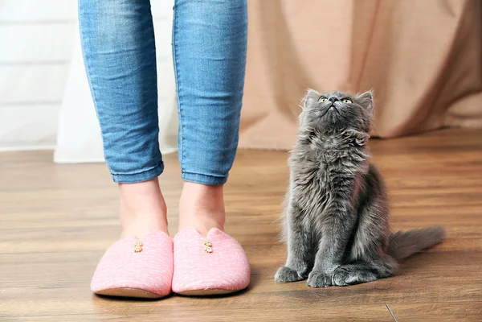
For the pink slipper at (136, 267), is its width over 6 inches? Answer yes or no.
no
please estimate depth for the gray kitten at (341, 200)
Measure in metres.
1.238 metres
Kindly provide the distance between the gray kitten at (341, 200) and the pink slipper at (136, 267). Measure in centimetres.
26.0 centimetres
